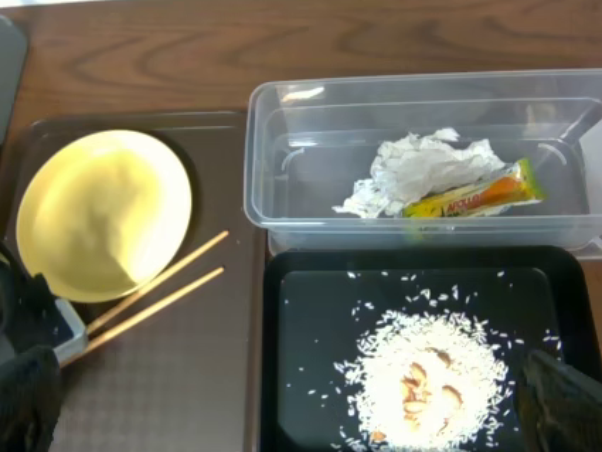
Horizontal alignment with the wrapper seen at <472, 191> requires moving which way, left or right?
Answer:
Right, no doubt.
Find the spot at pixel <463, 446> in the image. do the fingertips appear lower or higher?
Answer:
The fingertips are higher in the image.
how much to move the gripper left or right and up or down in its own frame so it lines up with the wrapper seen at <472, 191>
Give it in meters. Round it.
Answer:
Aligning the claw with the wrapper seen at <472, 191> in the tool frame takes 0.17 m right and 0.08 m down.
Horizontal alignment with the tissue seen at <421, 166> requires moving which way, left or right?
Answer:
Right, no doubt.
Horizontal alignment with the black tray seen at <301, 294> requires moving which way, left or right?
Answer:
Right, no doubt.
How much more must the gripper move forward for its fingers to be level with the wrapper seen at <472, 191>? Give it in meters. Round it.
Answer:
It's 0.33 m.
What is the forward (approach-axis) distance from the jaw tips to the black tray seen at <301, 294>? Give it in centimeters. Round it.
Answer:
30 cm ahead.
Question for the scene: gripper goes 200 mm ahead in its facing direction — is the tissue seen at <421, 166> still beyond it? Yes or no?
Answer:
Yes.
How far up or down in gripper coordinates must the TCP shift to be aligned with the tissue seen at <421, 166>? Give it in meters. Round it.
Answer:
In the gripper's own frame, the vertical correction needed to align with the tissue seen at <421, 166> is 0.06 m down.
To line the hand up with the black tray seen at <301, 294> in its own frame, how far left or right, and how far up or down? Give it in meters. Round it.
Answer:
Move the gripper 0.02 m right and 0.17 m down.
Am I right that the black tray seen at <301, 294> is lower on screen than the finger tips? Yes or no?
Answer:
No.
